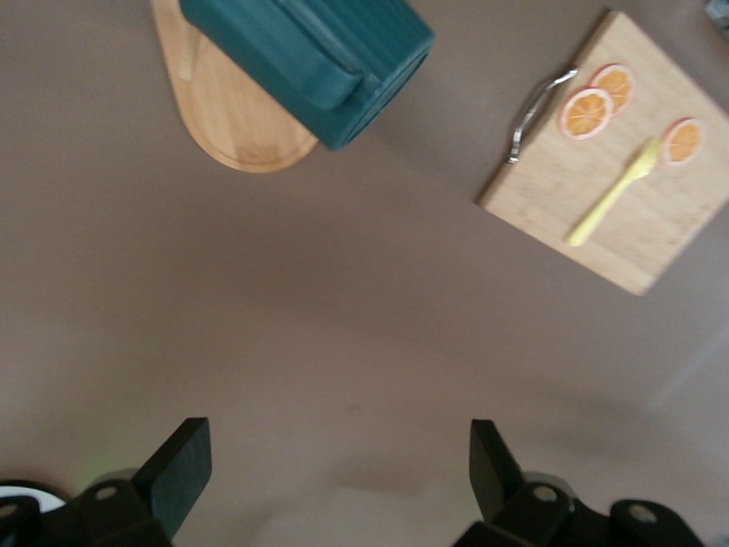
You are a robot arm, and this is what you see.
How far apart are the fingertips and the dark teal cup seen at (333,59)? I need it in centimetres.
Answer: 15.2 cm
